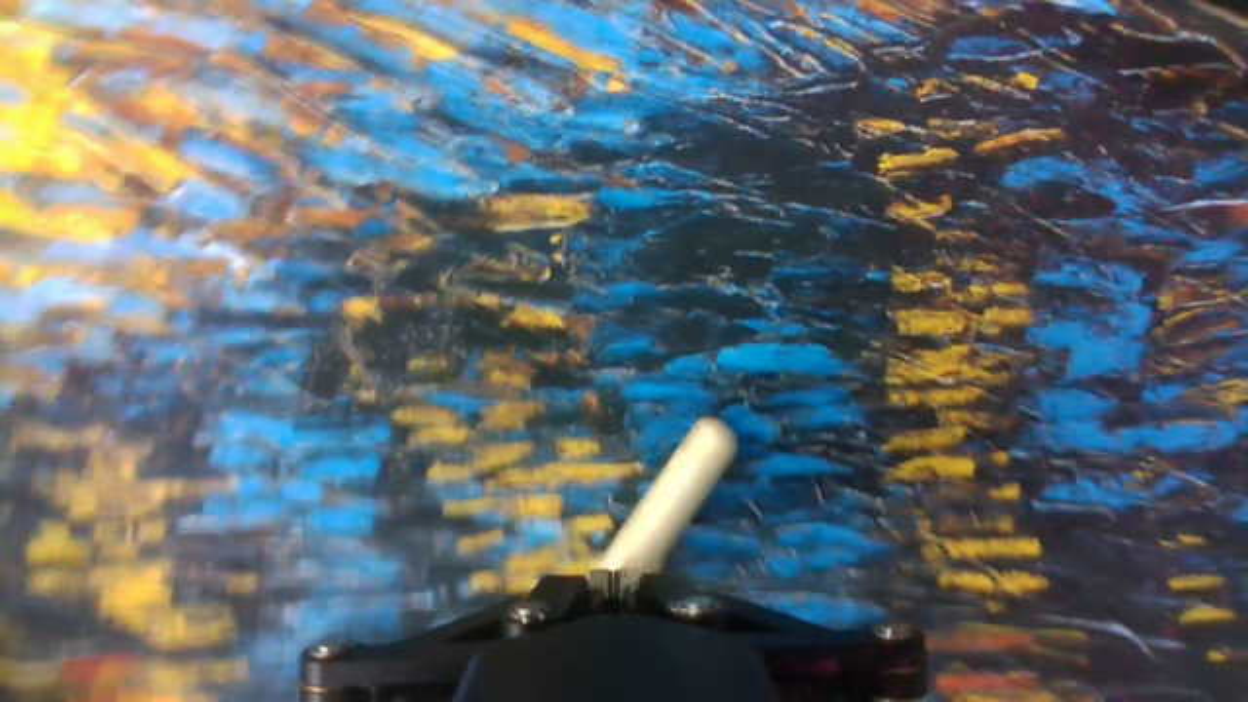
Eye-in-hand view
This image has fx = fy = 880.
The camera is 0.274 meters above the tabletop.
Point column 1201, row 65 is 0.000 meters above the tabletop.
